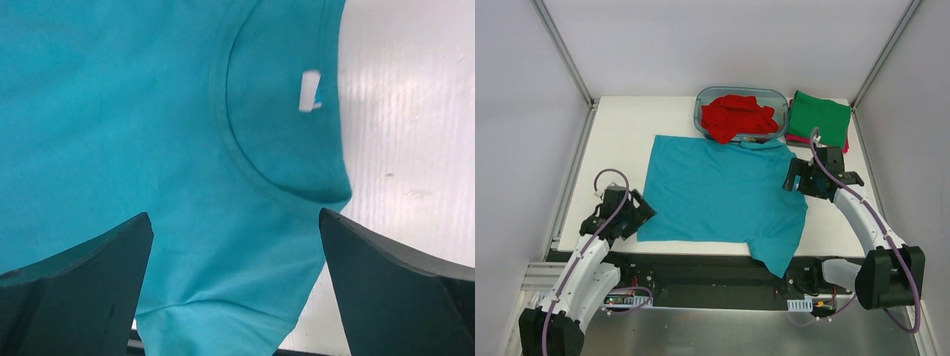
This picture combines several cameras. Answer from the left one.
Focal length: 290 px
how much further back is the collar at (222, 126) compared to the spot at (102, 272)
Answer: 0.14 metres
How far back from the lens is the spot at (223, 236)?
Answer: 0.27 metres
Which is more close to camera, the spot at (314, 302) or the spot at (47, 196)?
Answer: the spot at (314, 302)
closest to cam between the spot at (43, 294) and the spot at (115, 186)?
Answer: the spot at (43, 294)
